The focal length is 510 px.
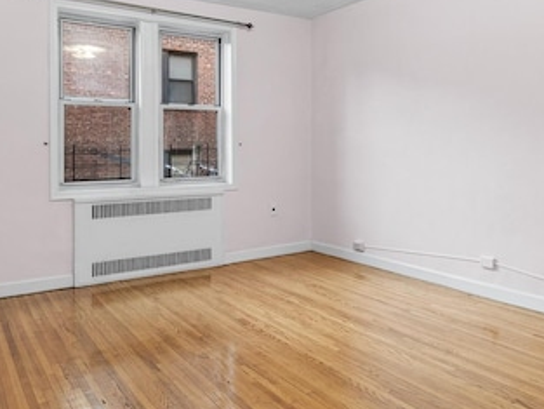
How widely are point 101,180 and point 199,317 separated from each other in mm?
1983

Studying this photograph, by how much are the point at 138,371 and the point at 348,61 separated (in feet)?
12.7

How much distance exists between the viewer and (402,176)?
4.88 m

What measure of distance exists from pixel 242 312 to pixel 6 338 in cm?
155

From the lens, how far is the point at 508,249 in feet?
12.7

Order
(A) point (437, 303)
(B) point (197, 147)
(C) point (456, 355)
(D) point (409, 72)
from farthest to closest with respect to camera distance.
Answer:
(B) point (197, 147), (D) point (409, 72), (A) point (437, 303), (C) point (456, 355)

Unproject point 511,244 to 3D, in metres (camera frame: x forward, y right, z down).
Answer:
(3.84, 1.90, 0.32)

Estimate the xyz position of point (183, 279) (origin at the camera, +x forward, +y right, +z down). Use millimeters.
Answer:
(5138, -820, 709)

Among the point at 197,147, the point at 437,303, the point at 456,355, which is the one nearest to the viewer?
the point at 456,355

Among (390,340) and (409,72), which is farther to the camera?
(409,72)

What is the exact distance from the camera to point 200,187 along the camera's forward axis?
5.54 m

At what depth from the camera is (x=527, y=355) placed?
292 cm

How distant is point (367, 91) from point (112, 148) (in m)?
2.63

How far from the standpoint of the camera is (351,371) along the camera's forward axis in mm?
2848

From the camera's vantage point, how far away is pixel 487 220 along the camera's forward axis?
403 centimetres

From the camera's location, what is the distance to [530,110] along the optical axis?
143 inches

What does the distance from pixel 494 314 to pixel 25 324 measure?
3398 mm

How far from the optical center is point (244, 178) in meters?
5.81

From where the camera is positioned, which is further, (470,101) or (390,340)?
(470,101)

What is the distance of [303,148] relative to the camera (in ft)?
20.3

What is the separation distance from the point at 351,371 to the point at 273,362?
1.53 ft

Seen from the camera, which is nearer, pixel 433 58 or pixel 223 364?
pixel 223 364

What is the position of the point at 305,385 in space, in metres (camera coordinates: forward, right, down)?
(2.72, 0.19, 0.94)
